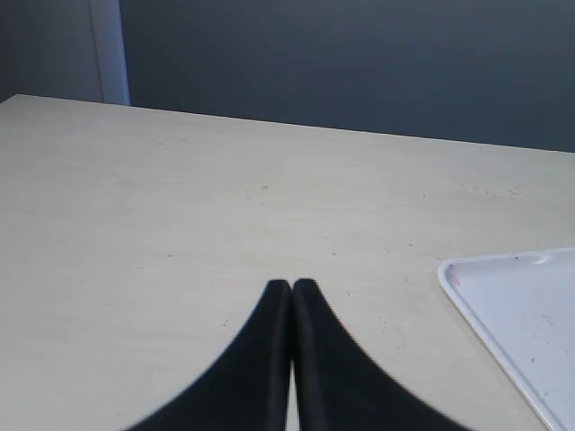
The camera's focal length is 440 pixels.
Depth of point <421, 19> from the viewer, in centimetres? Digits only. 83.2
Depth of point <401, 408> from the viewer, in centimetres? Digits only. 6.2
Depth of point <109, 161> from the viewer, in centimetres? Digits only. 54.6
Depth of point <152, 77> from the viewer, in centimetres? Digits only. 92.0
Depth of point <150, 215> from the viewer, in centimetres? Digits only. 46.0
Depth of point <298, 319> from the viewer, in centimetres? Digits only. 9.4
